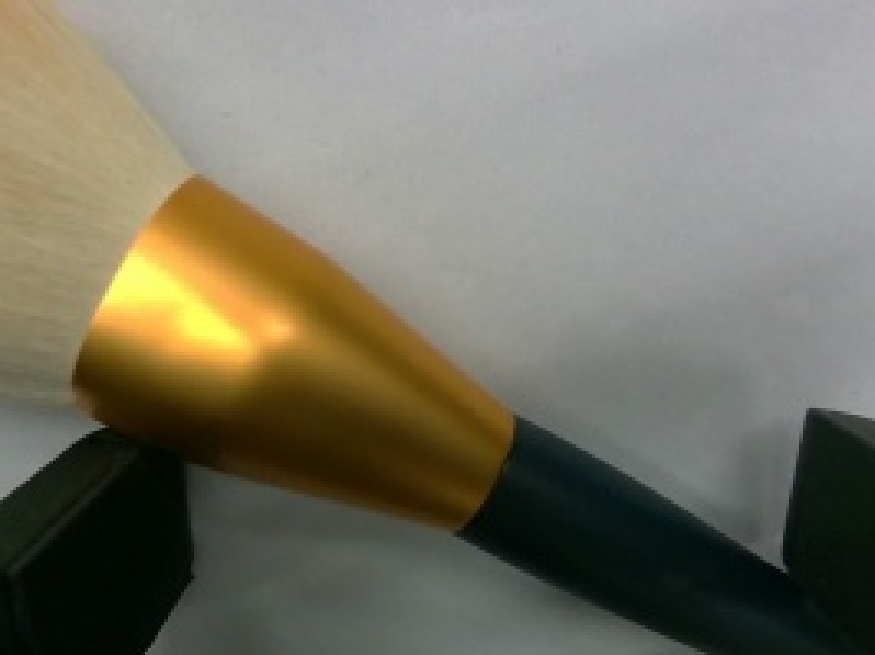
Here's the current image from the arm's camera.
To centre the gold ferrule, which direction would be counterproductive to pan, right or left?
right
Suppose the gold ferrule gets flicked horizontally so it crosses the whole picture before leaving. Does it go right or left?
right
